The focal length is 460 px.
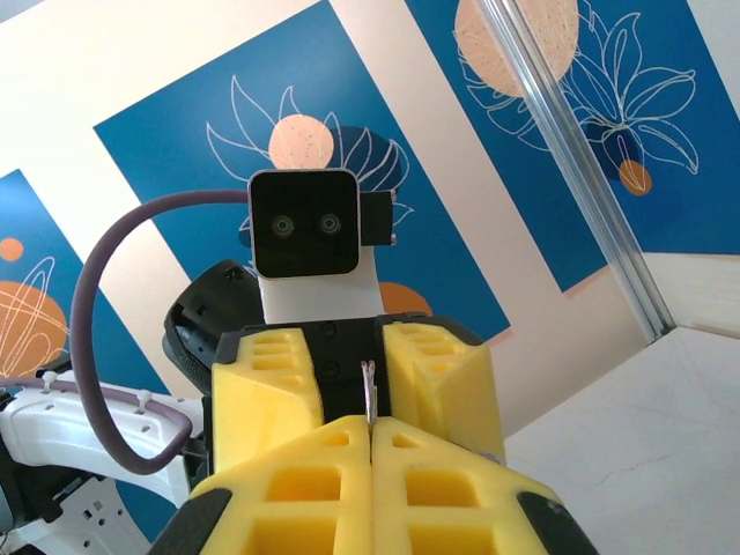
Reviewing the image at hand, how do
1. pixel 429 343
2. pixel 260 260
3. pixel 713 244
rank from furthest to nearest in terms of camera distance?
1. pixel 713 244
2. pixel 260 260
3. pixel 429 343

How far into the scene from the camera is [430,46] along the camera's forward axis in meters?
0.733

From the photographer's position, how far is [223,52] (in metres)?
0.696

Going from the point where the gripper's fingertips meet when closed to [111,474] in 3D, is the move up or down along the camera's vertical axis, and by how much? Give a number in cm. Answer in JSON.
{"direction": "down", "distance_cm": 10.5}

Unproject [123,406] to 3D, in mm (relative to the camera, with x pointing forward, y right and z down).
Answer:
(328, -178, 94)

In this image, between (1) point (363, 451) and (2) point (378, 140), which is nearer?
(1) point (363, 451)

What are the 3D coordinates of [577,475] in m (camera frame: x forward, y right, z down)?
(0.573, 0.267, 0.252)

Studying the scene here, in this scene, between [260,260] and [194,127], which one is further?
[194,127]

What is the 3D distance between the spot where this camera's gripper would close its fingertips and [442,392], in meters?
0.018

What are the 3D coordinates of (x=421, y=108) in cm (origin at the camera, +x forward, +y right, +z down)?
(73.9, 8.8, -27.6)

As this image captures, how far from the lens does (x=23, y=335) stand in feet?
2.263

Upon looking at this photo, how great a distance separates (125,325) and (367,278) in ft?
2.132

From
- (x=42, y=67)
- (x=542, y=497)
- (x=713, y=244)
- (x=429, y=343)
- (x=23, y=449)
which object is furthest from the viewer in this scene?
(x=42, y=67)

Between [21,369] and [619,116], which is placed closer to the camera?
[619,116]

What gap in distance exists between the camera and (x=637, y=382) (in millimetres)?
676

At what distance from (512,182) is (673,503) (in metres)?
0.500

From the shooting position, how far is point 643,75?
1.885 feet

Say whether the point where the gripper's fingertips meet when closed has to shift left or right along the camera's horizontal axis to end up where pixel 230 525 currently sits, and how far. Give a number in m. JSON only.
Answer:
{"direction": "left", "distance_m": 0.018}

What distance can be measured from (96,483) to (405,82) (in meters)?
0.671

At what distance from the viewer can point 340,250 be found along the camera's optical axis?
0.597ft

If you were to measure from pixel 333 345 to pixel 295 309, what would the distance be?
2.3cm

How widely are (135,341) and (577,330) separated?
0.740m

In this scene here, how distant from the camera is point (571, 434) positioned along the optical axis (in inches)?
25.57

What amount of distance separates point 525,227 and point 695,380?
12.99 inches

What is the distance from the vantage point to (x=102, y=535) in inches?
15.29

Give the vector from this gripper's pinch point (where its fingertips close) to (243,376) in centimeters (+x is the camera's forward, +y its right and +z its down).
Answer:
(1.5, -3.1, -1.0)

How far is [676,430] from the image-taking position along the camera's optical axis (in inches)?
21.78
